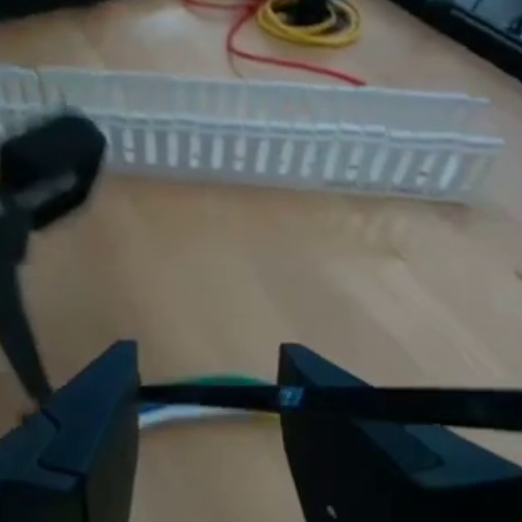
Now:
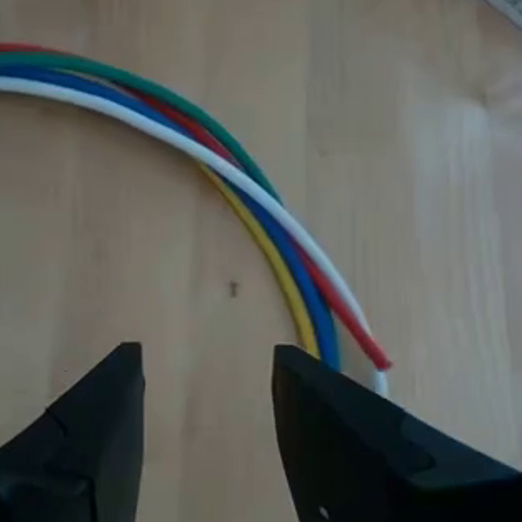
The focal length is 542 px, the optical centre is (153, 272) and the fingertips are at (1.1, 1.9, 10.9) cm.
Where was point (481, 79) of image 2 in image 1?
[380, 239]
